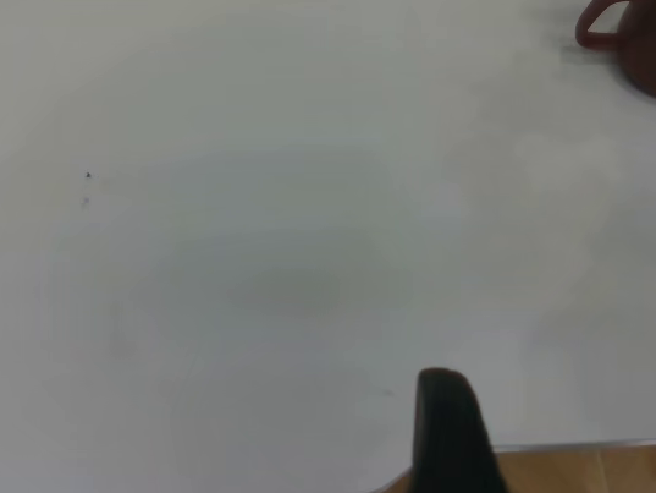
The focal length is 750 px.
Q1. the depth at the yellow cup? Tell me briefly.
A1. I'd need a view that shows the yellow cup, and this one doesn't.

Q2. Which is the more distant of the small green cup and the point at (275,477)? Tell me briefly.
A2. No small green cup in view, so I can't say.

